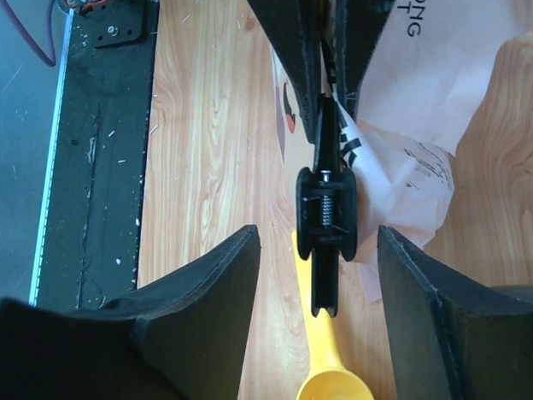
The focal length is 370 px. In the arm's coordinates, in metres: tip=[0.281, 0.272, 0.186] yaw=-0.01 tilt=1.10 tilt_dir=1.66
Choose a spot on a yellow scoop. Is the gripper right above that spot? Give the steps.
Yellow scoop: pixel (330, 383)
Spot straight below the gripper: (303, 237)
Gap right in the image ≈ -0.014 m (measured parallel to the ground, though from here the point appears right of the landing spot)
Gap up in the image ≈ -0.094 m
Image right, in the arm's axes = (cos(yaw), sin(yaw)) = (cos(-0.01), sin(-0.01)) = (1.000, -0.010)
Image up, in the arm's axes = (-sin(yaw), cos(yaw)) = (0.010, 1.000)
Move = gap right × image right + gap up × image up = -0.014 × (1.000, -0.010) + (-0.094) × (0.010, 1.000) = (-0.015, -0.094) m
New position = tip + move = (0.281, 0.272) + (-0.015, -0.094) = (0.266, 0.178) m
Distance to move = √((-0.015)² + (-0.094)²) = 0.095 m
Lined up (within 0.02 m)? 0.095 ≥ 0.02, so no
